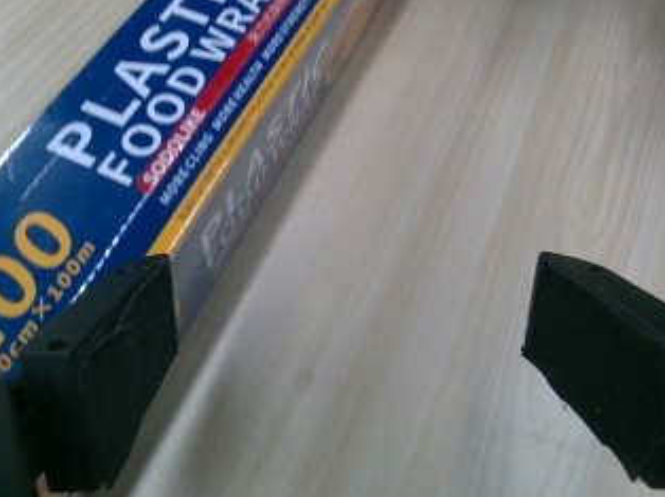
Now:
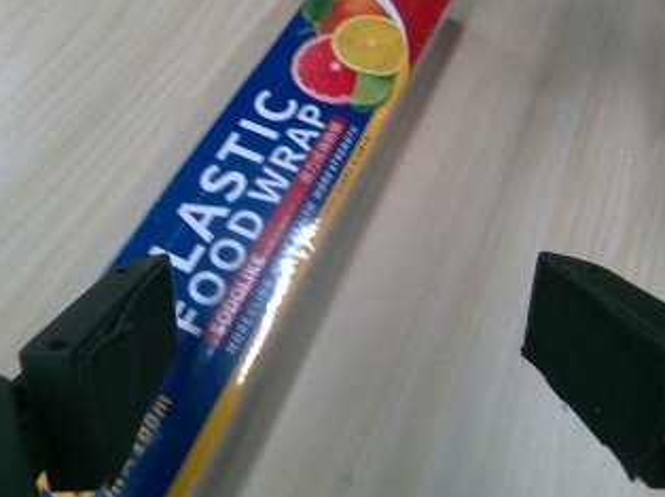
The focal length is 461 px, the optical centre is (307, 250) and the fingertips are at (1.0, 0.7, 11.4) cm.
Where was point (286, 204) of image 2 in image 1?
[232, 62]
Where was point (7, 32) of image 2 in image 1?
out of view
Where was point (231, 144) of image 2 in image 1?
[176, 6]
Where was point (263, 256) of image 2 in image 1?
[205, 111]
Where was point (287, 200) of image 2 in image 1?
[233, 58]
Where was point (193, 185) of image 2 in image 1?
[132, 44]
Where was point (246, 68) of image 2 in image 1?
out of view
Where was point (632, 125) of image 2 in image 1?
[615, 35]
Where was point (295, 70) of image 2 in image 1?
out of view
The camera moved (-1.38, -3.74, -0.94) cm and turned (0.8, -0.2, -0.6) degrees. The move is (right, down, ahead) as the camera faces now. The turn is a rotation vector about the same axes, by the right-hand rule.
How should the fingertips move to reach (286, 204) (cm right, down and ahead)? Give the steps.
Same point in image 1: (232, 62)
Lens distortion: small
Without the rotation = (232, 62) rotated by (-0.8, 0.2, 0.6) degrees = (236, 69)
Disparity in y = 69 − 204 = -135 px
Pixels from centre = 69 − 250 = -181 px
Depth = (focal length × move down − pixels from centre × move ahead) / disparity = (461 × (-3.74) − (-181) × (-0.94)) / (-135) = (-1724.14 − 170.14) / (-135) = -1894.28 / (-135) = 14.0 cm
Right of the camera = (x − centre x) × depth / focal length = (286 − 307) × 14.0 / 461 = -0.6 cm
Down from the camera = (y − centre y) × depth / focal length = (204 − 250) × 14.0 / 461 = -1.4 cm
Offset = (right, down, depth) − fingertips = (-0.6, -1.4, 14.0) − (1.0, 0.7, 11.4) = (-1.6, -2.1, 2.6) cm
Between the fingers? no
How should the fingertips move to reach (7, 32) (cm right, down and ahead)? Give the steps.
Same point in image 1: out of view, so can't triangulate
Depth by eye ≈ 21.7 cm
Right of the camera ≈ -14.3 cm
Down from the camera ≈ -10.4 cm
Offset = (right, down, depth) − fingertips = (-14.3, -10.4, 21.7) − (1.0, 0.7, 11.4) = (-15.3, -11.1, 10.3) cm
Between the fingers? no
